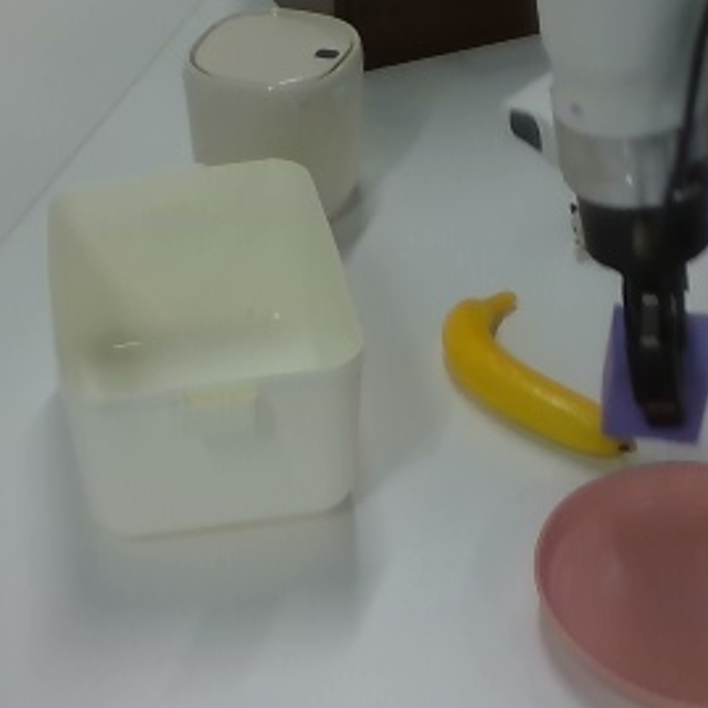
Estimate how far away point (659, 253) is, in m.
0.890
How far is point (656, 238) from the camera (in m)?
0.884
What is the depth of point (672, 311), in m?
0.930
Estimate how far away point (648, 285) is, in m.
0.905
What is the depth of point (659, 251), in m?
0.889
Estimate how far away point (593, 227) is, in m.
0.901
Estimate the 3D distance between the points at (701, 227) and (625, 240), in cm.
4.3
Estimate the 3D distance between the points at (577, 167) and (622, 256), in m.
0.063
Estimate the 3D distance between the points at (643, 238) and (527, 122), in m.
0.094
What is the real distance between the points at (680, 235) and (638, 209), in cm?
2.9
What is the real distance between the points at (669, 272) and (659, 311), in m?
0.026
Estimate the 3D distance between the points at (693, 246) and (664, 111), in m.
0.100
